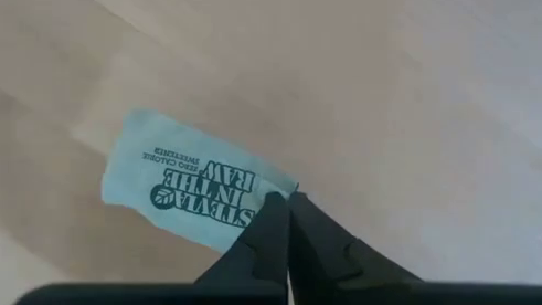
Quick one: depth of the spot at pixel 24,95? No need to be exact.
About 13 cm.
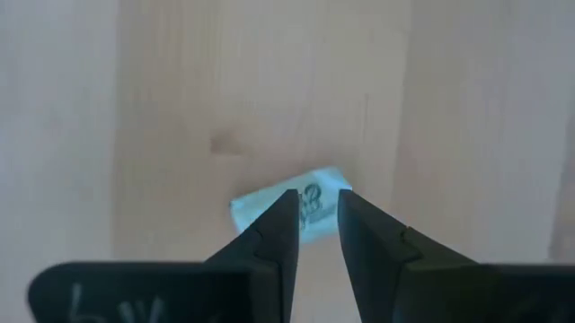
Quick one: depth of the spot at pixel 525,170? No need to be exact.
About 16 cm.
